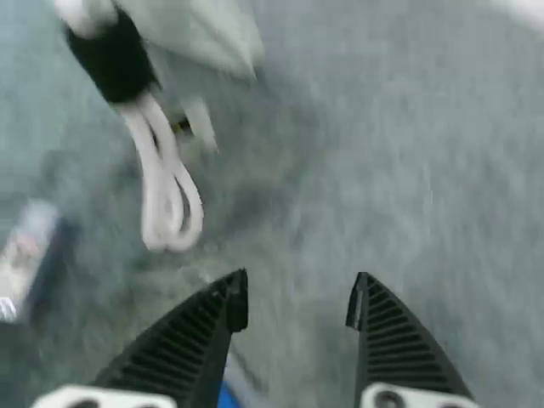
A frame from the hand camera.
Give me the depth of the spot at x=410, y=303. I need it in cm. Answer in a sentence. The depth is 22.5 cm.
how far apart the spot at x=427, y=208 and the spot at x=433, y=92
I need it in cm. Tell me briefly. 9.5 cm
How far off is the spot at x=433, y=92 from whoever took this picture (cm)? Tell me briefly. Maybe 28.5 cm.
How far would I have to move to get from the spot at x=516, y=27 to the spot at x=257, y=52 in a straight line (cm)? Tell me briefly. About 22.4 cm apart.
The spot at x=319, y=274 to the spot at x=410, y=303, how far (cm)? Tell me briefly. Estimated: 5.7 cm.
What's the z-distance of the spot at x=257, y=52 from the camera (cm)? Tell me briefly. Looks like 27.4 cm.
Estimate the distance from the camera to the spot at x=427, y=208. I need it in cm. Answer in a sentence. I'd say 24.9 cm.
